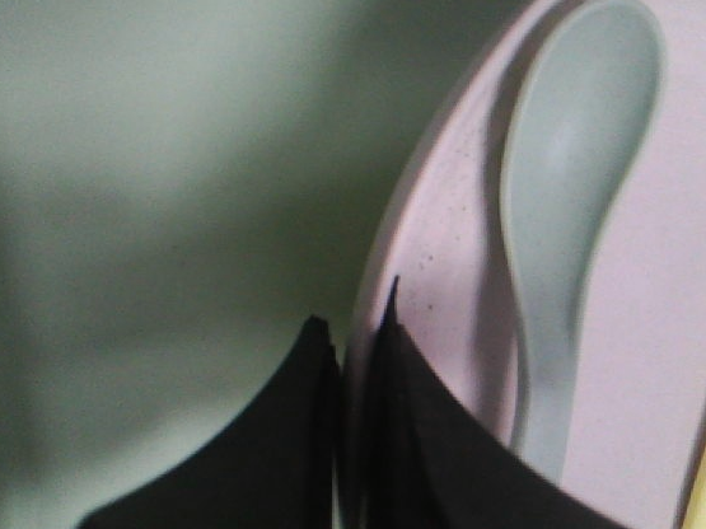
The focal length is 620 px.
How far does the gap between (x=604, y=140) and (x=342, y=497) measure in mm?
112

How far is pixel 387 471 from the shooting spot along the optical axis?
0.090m

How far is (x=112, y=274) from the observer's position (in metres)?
0.148

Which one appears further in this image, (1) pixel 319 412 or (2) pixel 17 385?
(2) pixel 17 385

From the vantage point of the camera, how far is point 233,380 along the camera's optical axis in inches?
6.58

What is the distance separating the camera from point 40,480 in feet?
0.460

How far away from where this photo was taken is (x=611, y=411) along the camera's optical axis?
0.186 m

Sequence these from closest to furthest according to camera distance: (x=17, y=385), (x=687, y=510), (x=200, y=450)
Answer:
(x=200, y=450) < (x=17, y=385) < (x=687, y=510)

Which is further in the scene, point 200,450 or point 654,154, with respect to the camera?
point 654,154

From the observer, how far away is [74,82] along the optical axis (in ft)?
0.460

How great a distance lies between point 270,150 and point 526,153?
6.8 cm

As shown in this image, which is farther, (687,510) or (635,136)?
(687,510)

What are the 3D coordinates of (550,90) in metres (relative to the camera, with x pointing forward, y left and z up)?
(0.149, -0.048, 0.042)

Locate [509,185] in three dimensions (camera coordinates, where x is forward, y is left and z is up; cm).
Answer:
(15.2, -3.9, 2.0)

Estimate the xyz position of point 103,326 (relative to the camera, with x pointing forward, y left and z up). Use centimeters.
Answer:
(14.8, 5.8, -1.4)

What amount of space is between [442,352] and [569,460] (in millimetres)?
60

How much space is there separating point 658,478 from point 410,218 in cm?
13.9

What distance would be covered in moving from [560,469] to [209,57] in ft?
0.481

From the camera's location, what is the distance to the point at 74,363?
0.474 feet

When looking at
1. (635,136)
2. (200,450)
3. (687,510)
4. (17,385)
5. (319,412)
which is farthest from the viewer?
(687,510)

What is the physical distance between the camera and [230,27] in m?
0.161

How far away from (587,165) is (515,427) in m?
0.072

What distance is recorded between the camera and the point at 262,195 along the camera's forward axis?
169 mm
